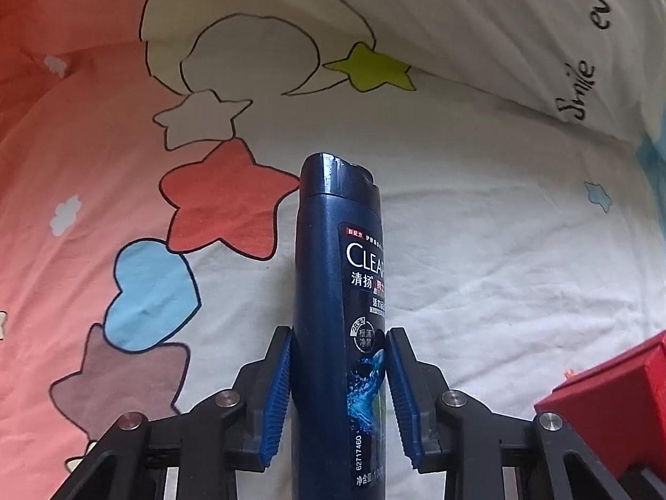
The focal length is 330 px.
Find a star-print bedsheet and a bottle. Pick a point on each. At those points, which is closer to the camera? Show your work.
Star-print bedsheet: pixel (138, 61), depth ~ 20.3 cm
Bottle: pixel (338, 323), depth ~ 10.2 cm
Compare the depths: 10.2 < 20.3
Closer: bottle
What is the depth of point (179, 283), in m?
0.156
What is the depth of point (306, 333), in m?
0.103
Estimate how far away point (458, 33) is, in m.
0.173
